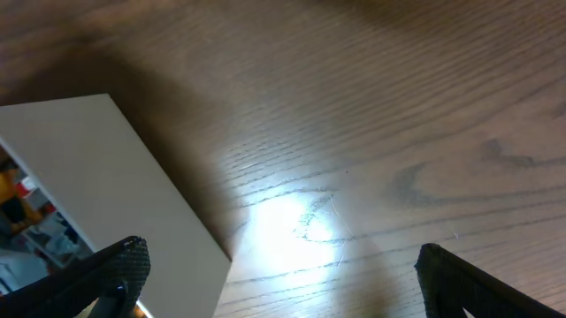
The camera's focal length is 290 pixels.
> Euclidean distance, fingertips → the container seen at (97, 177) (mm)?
152mm.
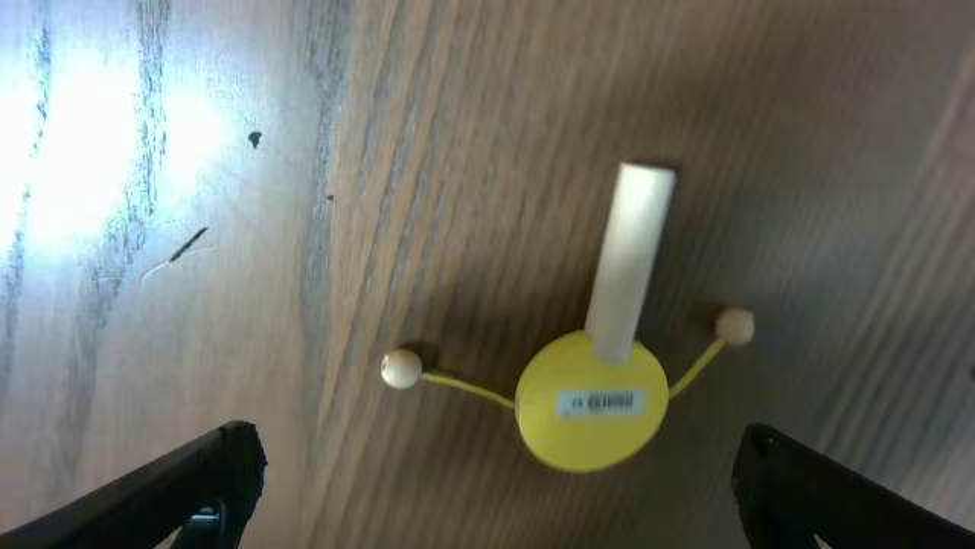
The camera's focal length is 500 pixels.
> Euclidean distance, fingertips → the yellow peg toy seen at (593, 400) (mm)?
70mm.
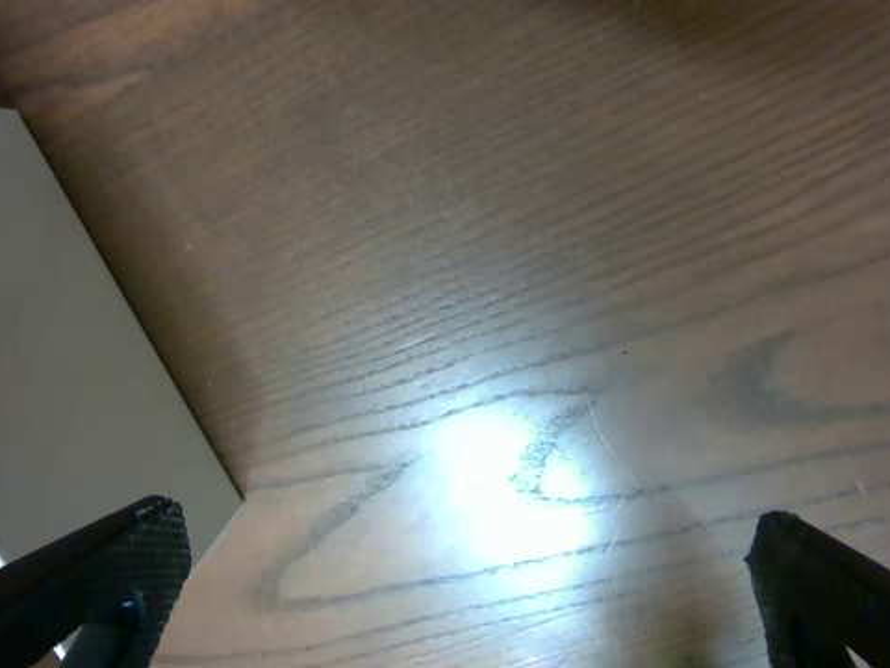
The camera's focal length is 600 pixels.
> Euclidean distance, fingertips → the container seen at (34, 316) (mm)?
185mm.
